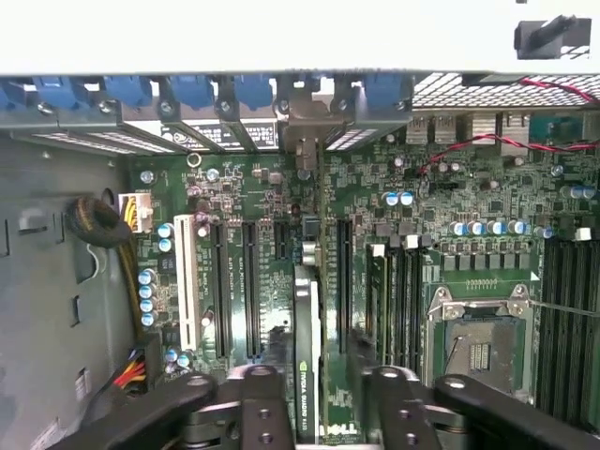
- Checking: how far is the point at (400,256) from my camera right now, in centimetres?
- About 24.1cm
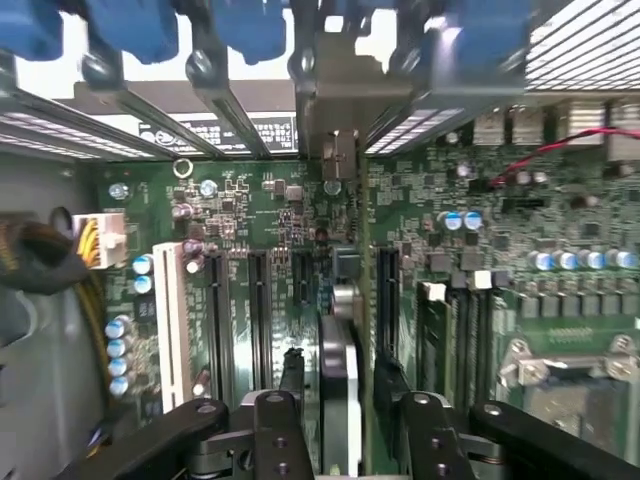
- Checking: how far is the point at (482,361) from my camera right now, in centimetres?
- About 19.7cm
